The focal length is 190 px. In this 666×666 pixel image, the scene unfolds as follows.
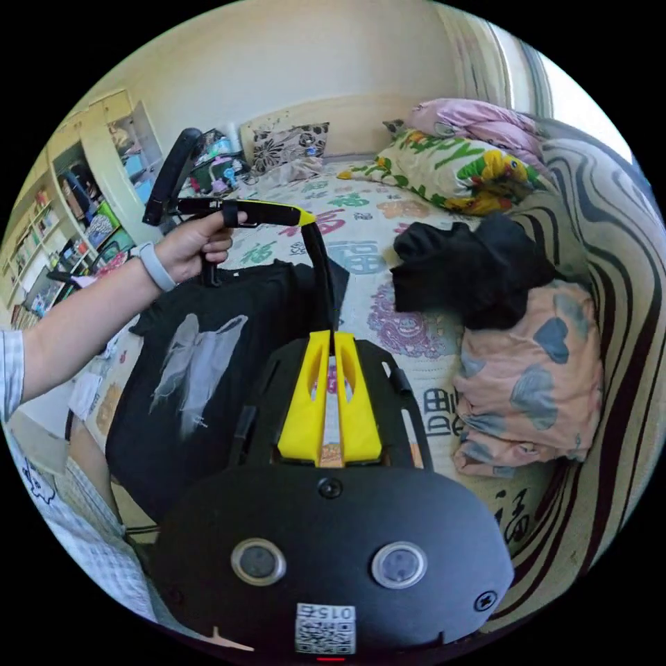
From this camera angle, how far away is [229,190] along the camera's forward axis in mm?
1106

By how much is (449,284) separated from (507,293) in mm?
87

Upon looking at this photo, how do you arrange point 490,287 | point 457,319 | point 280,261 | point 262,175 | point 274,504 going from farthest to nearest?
point 262,175
point 280,261
point 457,319
point 490,287
point 274,504

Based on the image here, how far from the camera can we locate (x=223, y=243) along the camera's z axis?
8.05 inches

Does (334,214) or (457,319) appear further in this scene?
(334,214)

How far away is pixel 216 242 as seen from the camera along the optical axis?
0.197m

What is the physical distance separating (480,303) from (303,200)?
736 mm

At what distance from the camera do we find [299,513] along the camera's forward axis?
0.125 ft

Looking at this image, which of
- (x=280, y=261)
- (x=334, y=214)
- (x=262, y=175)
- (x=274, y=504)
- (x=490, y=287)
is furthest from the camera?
(x=262, y=175)

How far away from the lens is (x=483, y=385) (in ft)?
0.546

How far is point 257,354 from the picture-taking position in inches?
10.93

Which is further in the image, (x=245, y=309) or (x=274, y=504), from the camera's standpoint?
(x=245, y=309)

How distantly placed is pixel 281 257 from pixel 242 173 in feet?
4.877

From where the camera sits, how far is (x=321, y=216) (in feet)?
1.679

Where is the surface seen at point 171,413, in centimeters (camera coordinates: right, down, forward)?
(-27.2, 12.4, 24.2)

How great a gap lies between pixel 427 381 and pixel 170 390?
416 mm

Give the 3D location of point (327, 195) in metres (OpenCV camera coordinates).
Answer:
(-0.030, -0.546, 0.627)

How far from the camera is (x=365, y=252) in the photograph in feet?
1.242

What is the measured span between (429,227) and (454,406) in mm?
363

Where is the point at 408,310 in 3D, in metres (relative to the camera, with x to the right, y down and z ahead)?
(0.113, -0.045, 0.286)

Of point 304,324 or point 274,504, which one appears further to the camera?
point 304,324

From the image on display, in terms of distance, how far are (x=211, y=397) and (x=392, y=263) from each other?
38.9 cm

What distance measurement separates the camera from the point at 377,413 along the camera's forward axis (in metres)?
0.070
